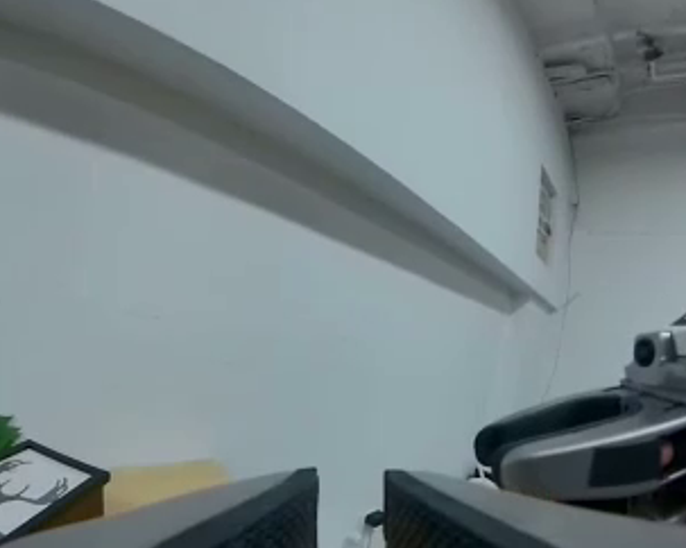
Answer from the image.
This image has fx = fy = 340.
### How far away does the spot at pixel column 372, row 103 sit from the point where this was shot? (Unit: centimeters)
~79.2 centimeters

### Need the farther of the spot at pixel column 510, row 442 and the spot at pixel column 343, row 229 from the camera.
The spot at pixel column 343, row 229

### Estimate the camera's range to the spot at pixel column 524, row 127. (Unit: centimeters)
~166.6 centimeters

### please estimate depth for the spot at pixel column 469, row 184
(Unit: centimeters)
~116.7 centimeters

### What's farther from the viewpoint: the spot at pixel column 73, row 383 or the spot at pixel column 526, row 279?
The spot at pixel column 526, row 279

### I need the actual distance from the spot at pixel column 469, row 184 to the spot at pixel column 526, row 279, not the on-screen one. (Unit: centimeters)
~80.6 centimeters

